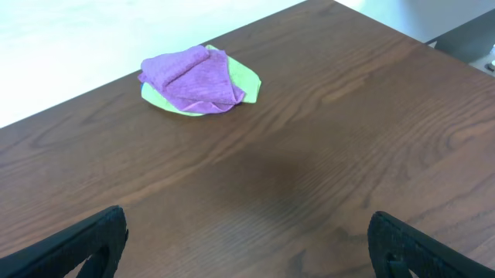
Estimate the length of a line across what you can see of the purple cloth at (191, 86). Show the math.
Actual size: about 12.2 cm
Endpoints: (183, 51), (198, 112)
Size in the image = sqrt((198 - 183)^2 + (112 - 51)^2) = 63 px
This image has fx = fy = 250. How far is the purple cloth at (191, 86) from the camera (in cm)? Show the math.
Depth = focal length * actual size / size in the image = 250 * 12.2 / 63 = 48.4 cm
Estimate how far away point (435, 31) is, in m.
1.202
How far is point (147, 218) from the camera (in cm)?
36.8
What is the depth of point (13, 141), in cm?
51.2
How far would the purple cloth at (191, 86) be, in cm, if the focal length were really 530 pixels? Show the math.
Depth = focal length * actual size / size in the image = 530 * 12.2 / 63 = 102.6 cm
